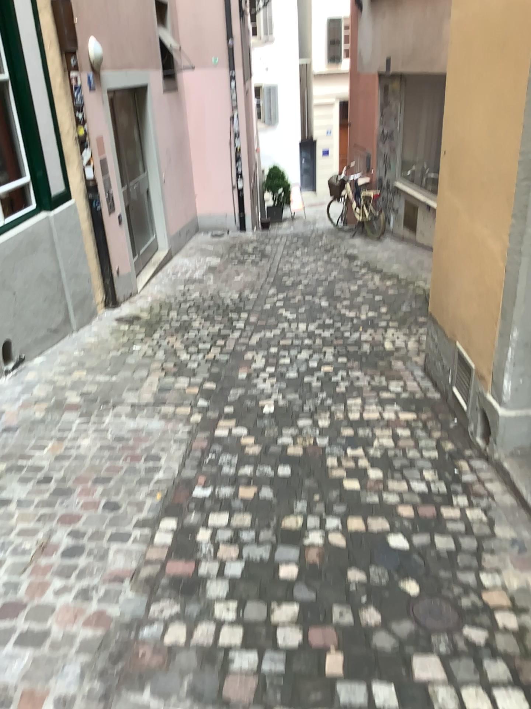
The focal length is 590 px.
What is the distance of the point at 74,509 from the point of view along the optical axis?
8.44 feet

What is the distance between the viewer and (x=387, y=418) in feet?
11.0

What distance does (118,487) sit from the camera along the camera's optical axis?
2.73 meters

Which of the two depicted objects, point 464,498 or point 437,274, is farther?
point 437,274

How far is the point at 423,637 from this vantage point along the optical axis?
6.30ft

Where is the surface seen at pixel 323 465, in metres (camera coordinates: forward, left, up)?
(2.89, -0.29, -0.58)

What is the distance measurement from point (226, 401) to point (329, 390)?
25.5 inches

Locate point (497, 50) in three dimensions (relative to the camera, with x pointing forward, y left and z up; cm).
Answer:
(254, -101, 128)

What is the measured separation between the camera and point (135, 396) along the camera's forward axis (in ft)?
12.1

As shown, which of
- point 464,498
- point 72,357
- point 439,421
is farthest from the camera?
point 72,357

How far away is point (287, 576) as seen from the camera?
2.18 meters

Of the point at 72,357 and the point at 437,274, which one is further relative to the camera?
the point at 72,357

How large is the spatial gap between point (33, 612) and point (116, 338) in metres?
2.94

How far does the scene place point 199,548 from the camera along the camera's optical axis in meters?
2.33

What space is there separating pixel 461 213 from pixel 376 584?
1990mm

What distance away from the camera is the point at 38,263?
4574 millimetres

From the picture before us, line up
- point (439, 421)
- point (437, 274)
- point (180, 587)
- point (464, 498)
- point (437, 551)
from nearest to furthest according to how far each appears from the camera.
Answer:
point (180, 587) < point (437, 551) < point (464, 498) < point (439, 421) < point (437, 274)

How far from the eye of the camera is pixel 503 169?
2539 millimetres

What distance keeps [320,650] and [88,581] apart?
0.88m

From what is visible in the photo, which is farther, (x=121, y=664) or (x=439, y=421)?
(x=439, y=421)

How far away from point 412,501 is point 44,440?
195 cm

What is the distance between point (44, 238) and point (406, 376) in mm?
3001

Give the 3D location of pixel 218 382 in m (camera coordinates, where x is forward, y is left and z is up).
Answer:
(3.85, 0.30, -0.23)
